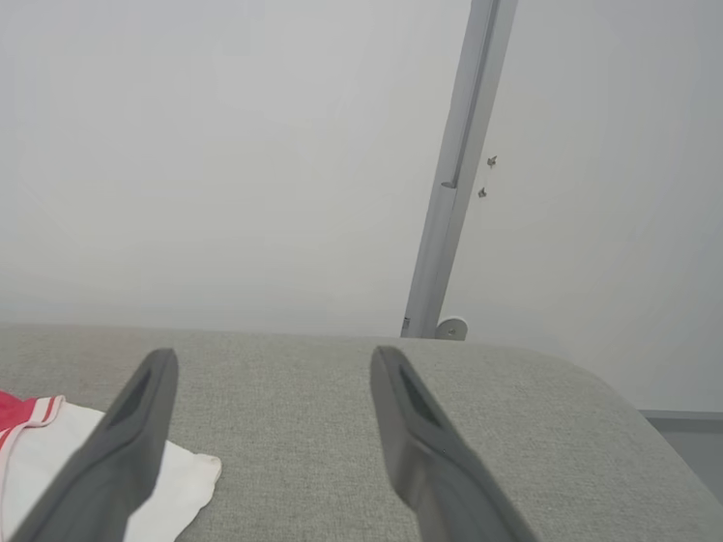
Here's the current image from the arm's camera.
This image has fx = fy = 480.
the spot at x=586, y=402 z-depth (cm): 42.9
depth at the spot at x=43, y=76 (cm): 41.8
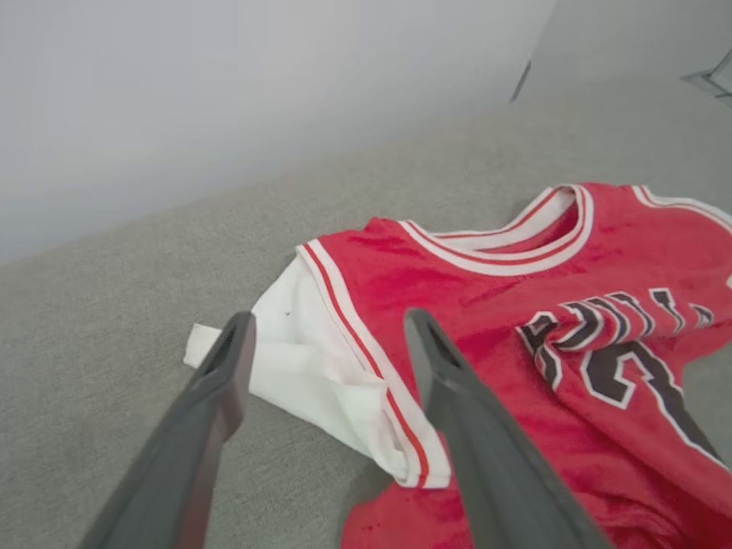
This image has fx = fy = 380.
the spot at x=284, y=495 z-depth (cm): 20.5
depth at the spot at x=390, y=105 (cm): 47.4
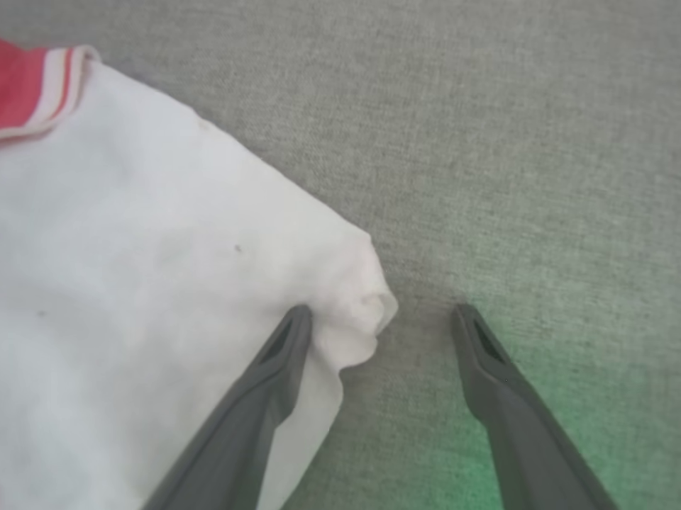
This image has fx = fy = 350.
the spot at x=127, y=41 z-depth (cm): 14.2
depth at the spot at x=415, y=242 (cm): 11.2
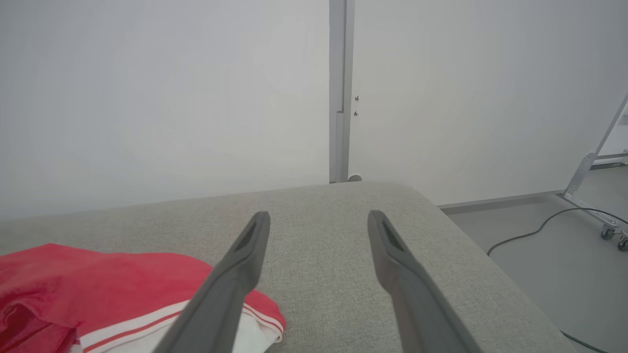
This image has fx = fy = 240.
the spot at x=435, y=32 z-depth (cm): 56.7
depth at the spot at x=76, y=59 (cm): 42.8
